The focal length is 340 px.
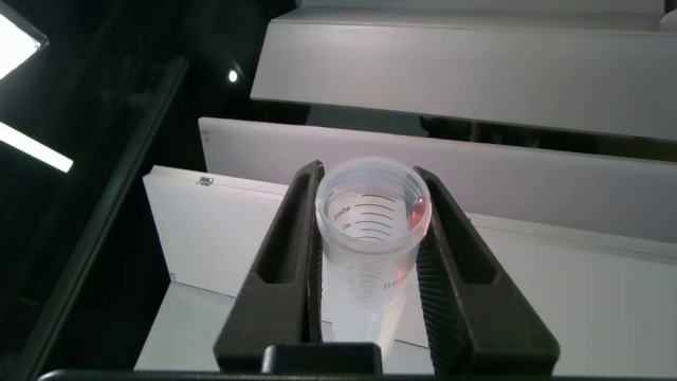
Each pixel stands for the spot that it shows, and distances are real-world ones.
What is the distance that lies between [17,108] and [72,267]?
866mm

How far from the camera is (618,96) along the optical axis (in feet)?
4.150

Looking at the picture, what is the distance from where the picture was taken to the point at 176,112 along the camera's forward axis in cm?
232.9

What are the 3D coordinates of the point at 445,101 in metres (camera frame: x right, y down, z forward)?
(0.465, -0.361, 1.395)

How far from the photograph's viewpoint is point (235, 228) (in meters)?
1.035

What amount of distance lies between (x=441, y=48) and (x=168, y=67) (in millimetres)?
1772

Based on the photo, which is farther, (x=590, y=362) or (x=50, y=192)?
(x=50, y=192)

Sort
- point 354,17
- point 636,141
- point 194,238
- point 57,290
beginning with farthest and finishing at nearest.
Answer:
point 57,290
point 354,17
point 636,141
point 194,238

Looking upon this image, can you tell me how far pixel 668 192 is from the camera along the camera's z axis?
849 millimetres

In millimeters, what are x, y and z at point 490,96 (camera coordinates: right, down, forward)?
(633, -370, 1363)

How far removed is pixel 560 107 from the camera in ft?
4.269

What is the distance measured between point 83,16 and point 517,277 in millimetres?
2415

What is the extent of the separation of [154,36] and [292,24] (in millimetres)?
1176

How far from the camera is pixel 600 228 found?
0.923 m

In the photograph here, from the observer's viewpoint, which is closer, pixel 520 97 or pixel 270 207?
pixel 270 207

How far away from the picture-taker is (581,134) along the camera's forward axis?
4.291 feet

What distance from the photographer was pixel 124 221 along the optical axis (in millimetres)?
2122

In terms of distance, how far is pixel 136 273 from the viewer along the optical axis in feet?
7.246

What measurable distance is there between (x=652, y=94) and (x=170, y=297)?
1.915 m

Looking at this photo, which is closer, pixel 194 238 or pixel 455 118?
pixel 194 238

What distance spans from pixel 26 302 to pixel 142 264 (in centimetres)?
58.5

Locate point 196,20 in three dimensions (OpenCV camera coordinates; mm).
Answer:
(-958, -1188, 2392)

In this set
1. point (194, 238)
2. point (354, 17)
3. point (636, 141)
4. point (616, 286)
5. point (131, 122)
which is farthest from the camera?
point (131, 122)
